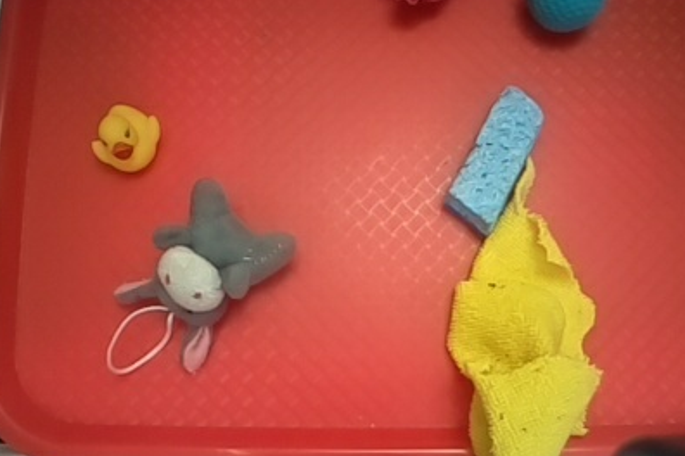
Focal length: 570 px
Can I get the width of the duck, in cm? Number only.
2.9
